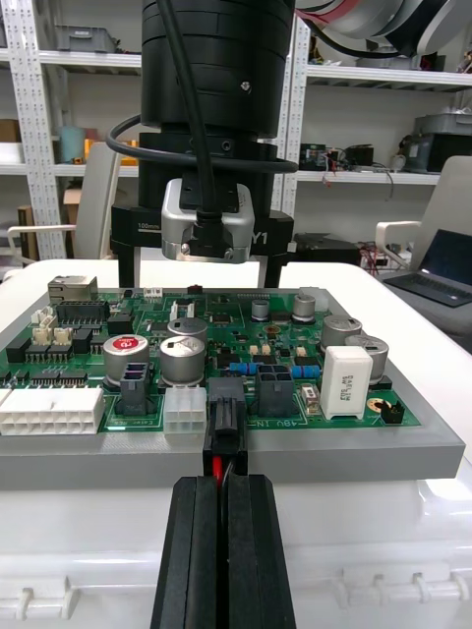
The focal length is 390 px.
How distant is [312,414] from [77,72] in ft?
9.505

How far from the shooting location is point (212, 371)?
0.169 meters

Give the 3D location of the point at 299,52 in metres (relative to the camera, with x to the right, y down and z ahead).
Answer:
(0.372, -1.457, 2.131)

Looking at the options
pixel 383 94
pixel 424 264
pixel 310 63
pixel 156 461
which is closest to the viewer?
pixel 156 461

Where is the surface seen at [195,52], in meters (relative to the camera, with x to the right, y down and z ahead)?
(-0.019, -0.130, 0.191)

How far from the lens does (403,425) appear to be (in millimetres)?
135

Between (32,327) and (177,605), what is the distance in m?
0.167

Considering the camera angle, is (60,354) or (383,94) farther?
(383,94)

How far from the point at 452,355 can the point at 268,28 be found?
17.61 inches

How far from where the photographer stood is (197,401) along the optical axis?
132 millimetres

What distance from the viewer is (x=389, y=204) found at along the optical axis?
9.356ft

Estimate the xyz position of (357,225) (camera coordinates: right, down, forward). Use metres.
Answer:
(0.935, -0.658, 2.890)

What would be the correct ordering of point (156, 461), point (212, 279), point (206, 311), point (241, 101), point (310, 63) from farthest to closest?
point (310, 63) > point (212, 279) > point (206, 311) > point (241, 101) > point (156, 461)

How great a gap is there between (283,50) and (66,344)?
7.60 inches

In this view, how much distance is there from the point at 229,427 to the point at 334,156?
2.815 m

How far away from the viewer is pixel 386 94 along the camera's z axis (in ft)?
8.756

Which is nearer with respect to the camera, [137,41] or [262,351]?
[262,351]

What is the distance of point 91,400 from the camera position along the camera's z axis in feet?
0.429

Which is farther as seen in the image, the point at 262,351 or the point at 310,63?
the point at 310,63

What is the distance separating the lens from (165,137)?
213mm

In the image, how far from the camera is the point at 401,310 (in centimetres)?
63.1

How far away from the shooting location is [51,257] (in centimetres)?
244.5

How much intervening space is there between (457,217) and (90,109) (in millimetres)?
2313
